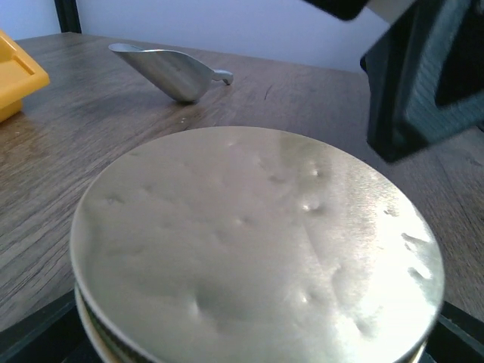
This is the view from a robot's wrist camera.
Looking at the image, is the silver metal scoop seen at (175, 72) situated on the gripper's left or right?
Left

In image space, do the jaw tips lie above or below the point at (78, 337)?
Above

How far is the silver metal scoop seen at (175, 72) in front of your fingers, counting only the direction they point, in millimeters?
218 mm

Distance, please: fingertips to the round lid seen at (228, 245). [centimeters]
4.0 cm

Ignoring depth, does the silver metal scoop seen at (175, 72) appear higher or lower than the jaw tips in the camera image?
Higher

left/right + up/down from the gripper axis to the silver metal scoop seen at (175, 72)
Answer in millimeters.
65 mm left, 51 mm up

